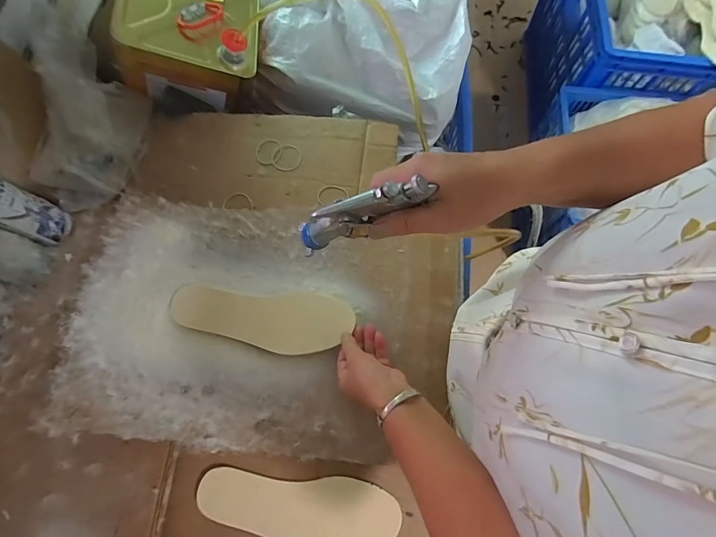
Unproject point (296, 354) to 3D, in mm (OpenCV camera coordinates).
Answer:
(-87, 121, 523)

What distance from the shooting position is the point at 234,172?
0.650 m

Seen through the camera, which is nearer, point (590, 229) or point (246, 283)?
point (590, 229)

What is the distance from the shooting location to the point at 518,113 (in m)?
1.556

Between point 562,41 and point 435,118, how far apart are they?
0.889m

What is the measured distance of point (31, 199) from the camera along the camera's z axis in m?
0.597

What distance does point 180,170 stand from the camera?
2.189 feet

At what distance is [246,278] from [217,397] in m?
0.174

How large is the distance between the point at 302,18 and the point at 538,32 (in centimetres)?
121.3

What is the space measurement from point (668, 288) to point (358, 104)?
0.648 m

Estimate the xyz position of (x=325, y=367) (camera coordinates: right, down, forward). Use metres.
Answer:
(-0.046, 0.141, 0.530)

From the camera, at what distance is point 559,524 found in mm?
204

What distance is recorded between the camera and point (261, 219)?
0.597 m

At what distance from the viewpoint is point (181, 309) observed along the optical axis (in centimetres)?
54.9

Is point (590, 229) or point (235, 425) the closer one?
point (590, 229)

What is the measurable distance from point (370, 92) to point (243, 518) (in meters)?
0.746

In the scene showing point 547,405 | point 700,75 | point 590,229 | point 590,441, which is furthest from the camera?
point 700,75

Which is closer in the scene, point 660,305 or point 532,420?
point 660,305

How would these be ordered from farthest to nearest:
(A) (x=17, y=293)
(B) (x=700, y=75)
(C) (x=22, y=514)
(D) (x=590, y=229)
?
(B) (x=700, y=75), (A) (x=17, y=293), (C) (x=22, y=514), (D) (x=590, y=229)

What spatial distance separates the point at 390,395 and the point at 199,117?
605mm

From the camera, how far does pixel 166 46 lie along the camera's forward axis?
0.650m

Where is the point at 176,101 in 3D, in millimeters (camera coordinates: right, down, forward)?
(-345, -317, 707)

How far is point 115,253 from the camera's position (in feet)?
1.893
